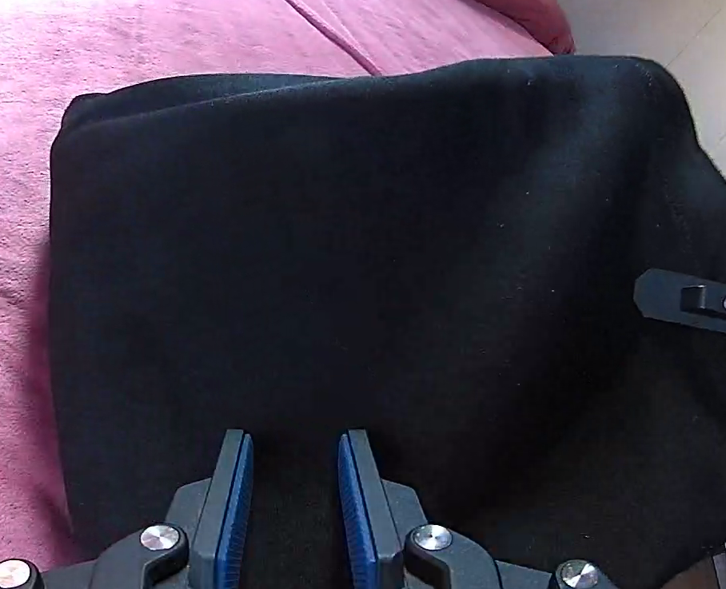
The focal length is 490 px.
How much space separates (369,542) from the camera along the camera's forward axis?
0.082 m

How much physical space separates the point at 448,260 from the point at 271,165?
0.061m

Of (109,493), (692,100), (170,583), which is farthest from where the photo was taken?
(692,100)

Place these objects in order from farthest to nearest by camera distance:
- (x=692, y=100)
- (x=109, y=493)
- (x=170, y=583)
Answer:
1. (x=692, y=100)
2. (x=109, y=493)
3. (x=170, y=583)

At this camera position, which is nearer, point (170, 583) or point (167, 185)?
point (170, 583)

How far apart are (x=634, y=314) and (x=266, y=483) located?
0.436 feet

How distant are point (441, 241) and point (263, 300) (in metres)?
0.055

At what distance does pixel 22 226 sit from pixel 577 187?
224 mm

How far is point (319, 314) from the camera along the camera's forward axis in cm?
13.9

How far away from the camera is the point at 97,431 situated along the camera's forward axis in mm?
131

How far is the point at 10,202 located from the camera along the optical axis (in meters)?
0.182

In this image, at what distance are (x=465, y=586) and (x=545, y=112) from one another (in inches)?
5.88

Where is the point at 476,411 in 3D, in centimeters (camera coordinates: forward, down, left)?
(13.6, 3.3, -3.3)

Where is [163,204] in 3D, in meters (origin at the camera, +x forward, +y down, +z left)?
(0.144, -0.029, 0.062)

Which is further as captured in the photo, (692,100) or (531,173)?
(692,100)

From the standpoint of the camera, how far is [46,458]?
0.144 m

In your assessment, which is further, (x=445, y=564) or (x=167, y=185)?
(x=167, y=185)

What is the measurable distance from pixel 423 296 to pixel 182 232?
2.94 inches

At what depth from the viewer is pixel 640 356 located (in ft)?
0.504

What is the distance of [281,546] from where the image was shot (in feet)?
0.388

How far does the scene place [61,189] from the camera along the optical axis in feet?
0.495

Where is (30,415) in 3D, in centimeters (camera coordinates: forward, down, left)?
(14.7, 4.5, 12.1)

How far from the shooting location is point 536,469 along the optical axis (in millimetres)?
143
